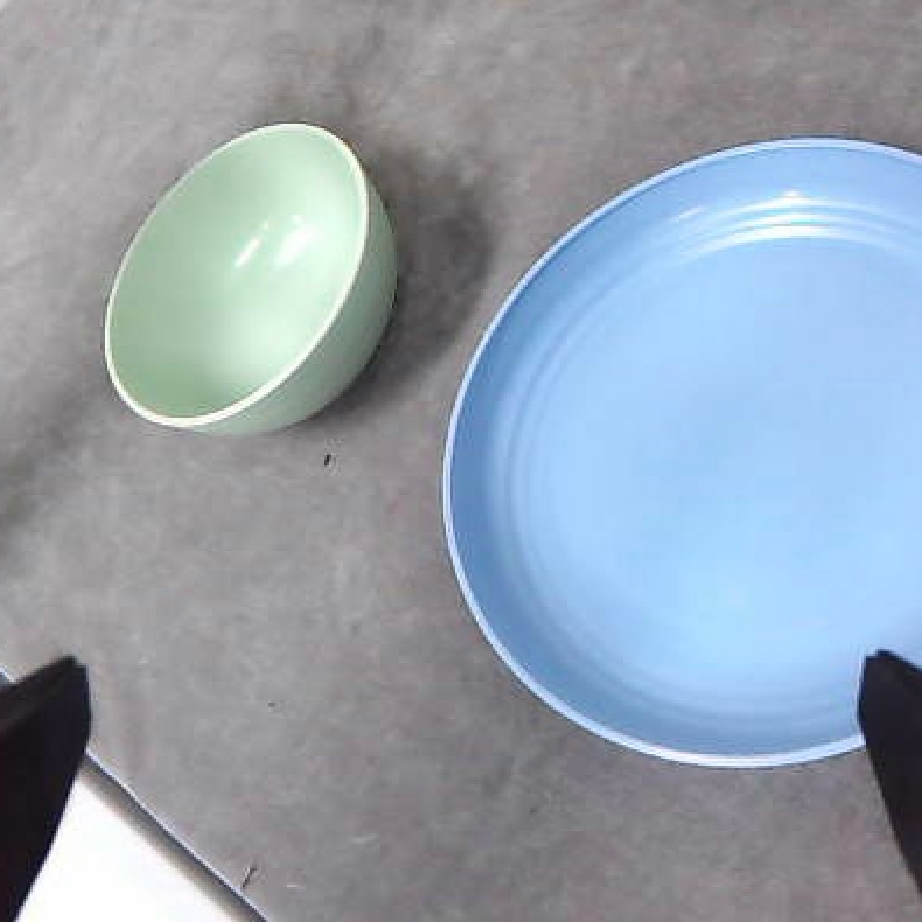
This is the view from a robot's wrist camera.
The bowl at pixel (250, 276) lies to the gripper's left.
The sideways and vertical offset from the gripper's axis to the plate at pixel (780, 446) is 95 millimeters right and 50 millimeters down.
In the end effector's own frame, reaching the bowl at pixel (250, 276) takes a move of 103 millimeters left, 35 millimeters down and 376 millimeters forward.
